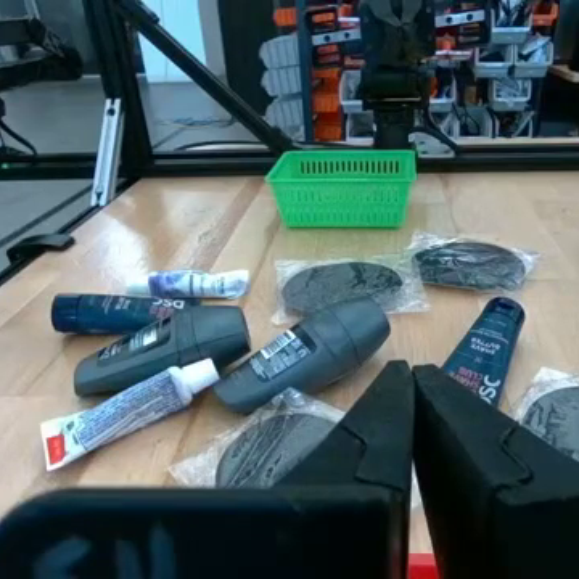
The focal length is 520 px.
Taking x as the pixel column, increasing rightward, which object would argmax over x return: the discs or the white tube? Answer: the discs
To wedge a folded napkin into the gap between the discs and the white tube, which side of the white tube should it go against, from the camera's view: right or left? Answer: right
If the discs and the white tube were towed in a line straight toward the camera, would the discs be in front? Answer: no
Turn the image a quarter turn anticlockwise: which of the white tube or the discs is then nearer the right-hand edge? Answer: the white tube
